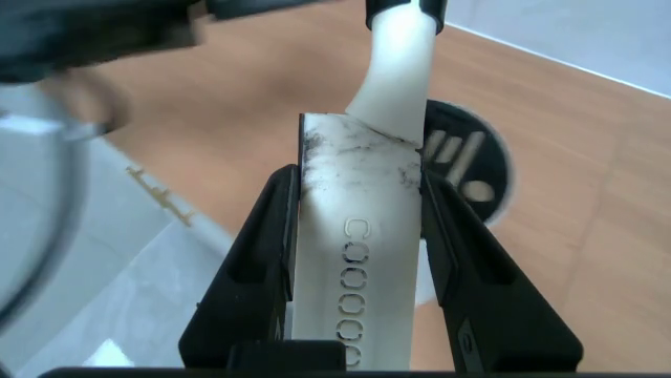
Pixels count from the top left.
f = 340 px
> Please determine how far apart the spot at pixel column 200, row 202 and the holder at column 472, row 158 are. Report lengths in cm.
38.9
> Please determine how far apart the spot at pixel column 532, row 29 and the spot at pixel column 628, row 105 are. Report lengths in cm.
20.1
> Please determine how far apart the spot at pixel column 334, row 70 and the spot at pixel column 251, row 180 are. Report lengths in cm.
29.7
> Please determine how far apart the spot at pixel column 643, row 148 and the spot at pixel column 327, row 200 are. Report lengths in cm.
63.2
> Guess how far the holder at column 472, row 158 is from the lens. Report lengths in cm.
29.3
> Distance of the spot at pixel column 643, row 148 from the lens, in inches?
20.8
